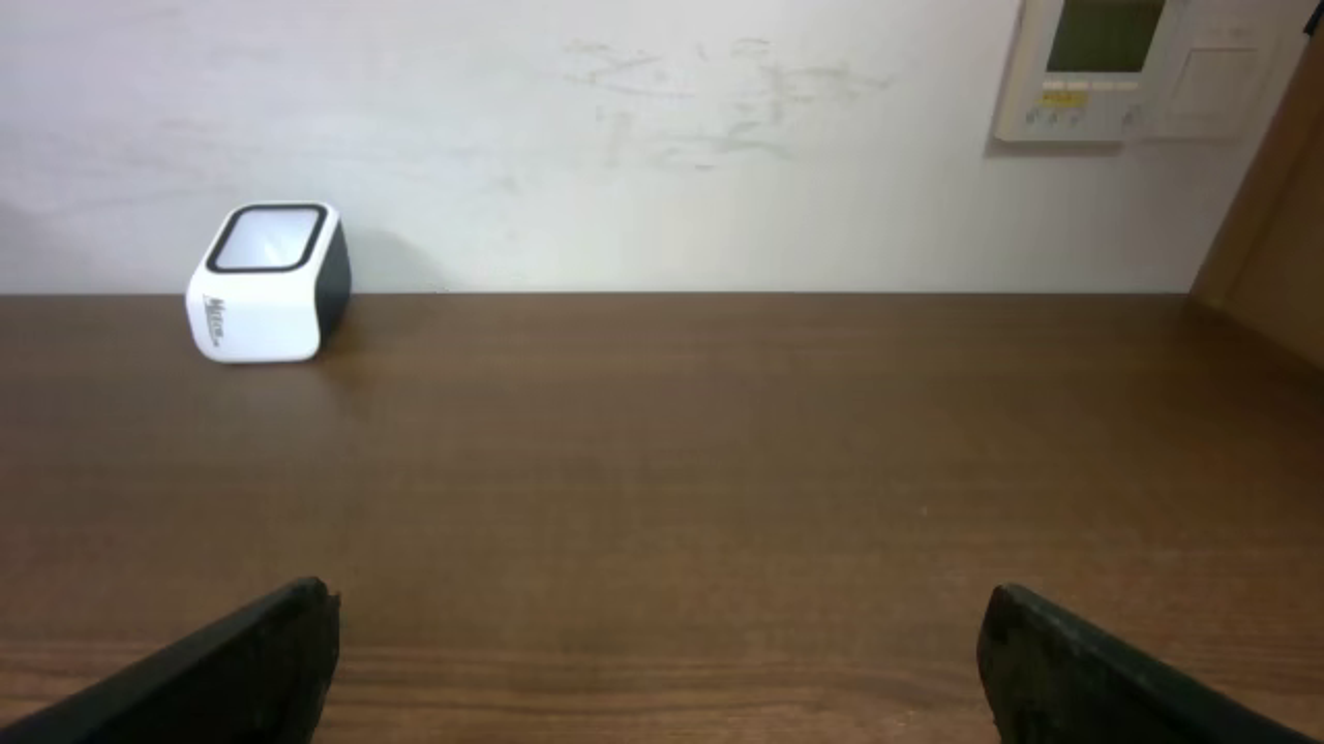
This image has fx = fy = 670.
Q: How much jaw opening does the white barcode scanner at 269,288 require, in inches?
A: 4.6 in
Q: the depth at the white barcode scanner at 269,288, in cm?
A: 48.1 cm
